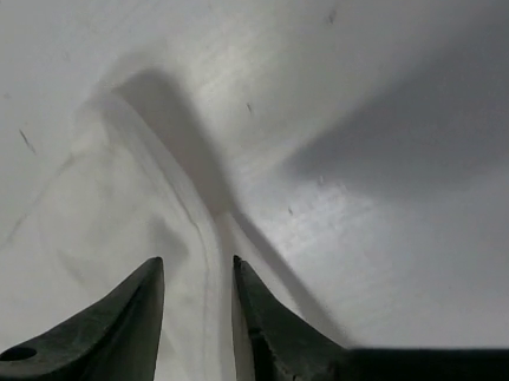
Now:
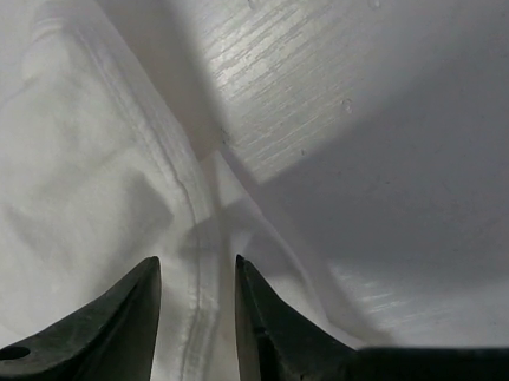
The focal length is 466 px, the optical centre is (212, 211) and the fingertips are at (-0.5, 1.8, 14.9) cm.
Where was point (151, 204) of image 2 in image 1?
[171, 243]
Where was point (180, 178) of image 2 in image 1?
[192, 218]
